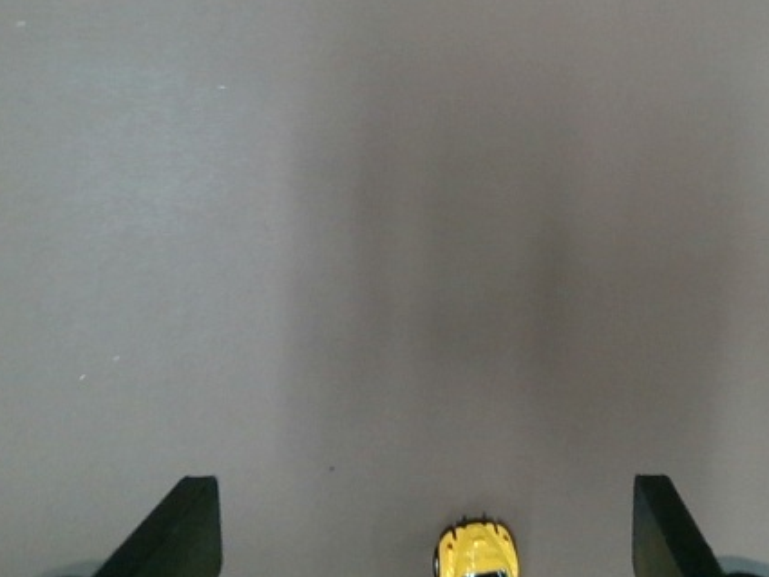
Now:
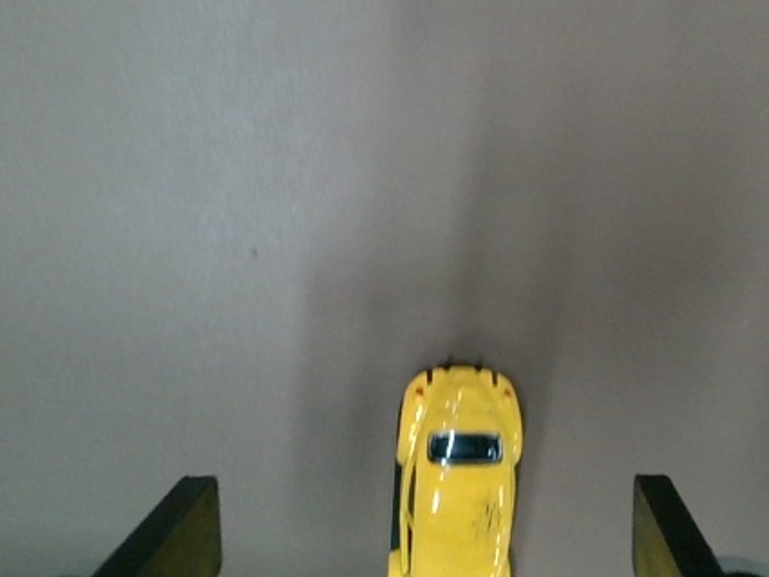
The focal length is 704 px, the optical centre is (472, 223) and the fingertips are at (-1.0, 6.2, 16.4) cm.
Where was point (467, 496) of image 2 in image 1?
out of view
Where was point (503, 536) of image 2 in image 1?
out of view
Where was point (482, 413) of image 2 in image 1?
[492, 556]
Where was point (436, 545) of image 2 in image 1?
out of view
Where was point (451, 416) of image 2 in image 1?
[472, 562]
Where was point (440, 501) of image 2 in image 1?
out of view
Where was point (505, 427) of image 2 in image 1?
[508, 563]
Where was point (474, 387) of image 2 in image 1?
[485, 538]
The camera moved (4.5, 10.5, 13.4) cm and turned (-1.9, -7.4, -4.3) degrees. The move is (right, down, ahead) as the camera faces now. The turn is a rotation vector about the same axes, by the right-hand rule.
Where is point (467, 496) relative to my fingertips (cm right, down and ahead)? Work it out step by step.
Same point in image 1: out of view, so can't triangulate
Estimated depth ≈ 24.8 cm
Right of the camera = (x − centre x) × depth ÷ focal length = (467 − 472) × 24.8 ÷ 704 = -0.2 cm
Down from the camera = (y − centre y) × depth ÷ focal length = (496 − 223) × 24.8 ÷ 704 = 9.6 cm
From the fingertips = (right, down, depth) − fingertips = (-0.2, 9.6, 24.8) − (-1.0, 6.2, 16.4) = (0.8, 3.4, 8.4) cm
Between the fingers? no
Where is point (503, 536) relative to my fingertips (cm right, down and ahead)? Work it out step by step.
Same point in image 1: out of view, so can't triangulate
Estimated depth ≈ 25.5 cm
Right of the camera = (x − centre x) × depth ÷ focal length = (503 − 472) × 25.5 ÷ 704 = 1.1 cm
Down from the camera = (y − centre y) × depth ÷ focal length = (536 − 223) × 25.5 ÷ 704 = 11.3 cm
From the fingertips = (right, down, depth) − fingertips = (1.1, 11.3, 25.5) − (-1.0, 6.2, 16.4) = (2.1, 5.1, 9.1) cm
Between the fingers? no
